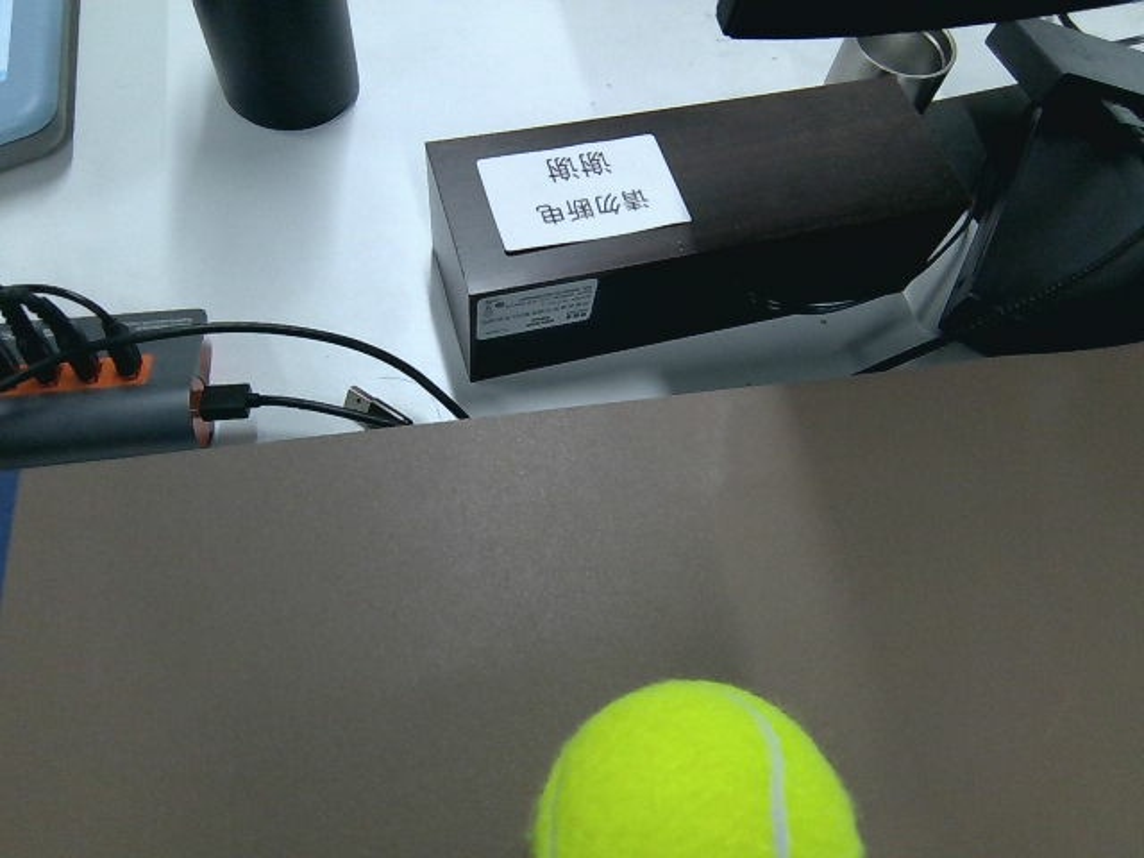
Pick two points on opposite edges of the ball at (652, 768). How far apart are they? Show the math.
True size ≈ 6.1 cm
Edges: (551, 768), (833, 768)
Size in pixels = 833 - 551 = 282 px
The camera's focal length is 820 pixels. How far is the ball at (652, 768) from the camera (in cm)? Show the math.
Distance from the camera = focal length · true size / size in pixels = 820 · 6.1 / 282 = 17.7 cm
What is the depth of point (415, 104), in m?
0.453
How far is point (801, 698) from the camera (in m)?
0.230
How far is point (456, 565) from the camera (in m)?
0.236
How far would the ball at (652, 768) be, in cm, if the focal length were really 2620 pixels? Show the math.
Distance from the camera = focal length · true size / size in pixels = 2620 · 6.1 / 282 = 56.7 cm
